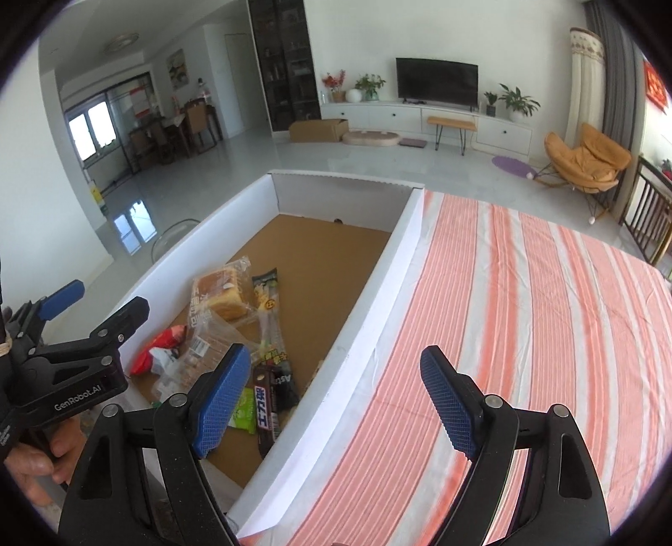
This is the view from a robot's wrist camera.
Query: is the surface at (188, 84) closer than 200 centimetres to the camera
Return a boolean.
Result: False
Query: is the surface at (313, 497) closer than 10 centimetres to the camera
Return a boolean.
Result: False
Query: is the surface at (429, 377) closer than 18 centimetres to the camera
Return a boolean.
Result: True
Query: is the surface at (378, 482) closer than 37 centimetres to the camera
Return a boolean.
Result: True
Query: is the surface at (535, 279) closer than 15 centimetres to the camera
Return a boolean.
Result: False
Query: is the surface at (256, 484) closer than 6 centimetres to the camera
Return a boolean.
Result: False
